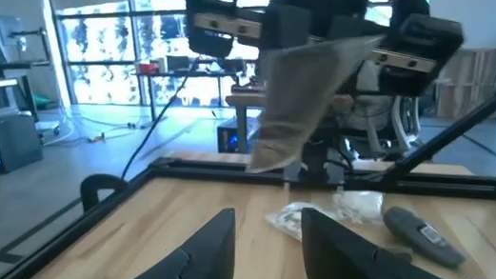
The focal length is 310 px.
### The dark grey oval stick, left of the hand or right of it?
Pretty sure it's right.

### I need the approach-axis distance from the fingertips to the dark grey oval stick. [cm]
28.6 centimeters or so.

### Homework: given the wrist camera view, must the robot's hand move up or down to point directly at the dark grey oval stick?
The gripper should go down.

